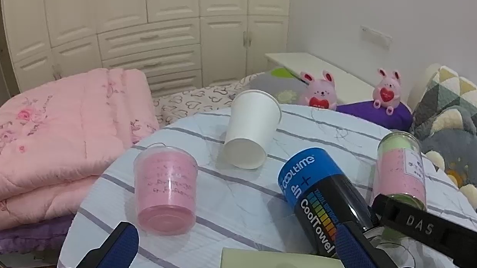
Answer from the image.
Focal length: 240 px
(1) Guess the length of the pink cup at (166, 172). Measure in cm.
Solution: About 8.6 cm.
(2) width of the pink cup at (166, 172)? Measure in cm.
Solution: About 5.7 cm.
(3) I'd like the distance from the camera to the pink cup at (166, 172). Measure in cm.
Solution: About 21.2 cm.
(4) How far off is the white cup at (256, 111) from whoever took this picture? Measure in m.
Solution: About 0.291 m.
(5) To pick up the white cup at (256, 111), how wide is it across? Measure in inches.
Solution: About 2.2 in.
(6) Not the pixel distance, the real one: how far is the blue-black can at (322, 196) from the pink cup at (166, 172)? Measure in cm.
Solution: About 14.1 cm.
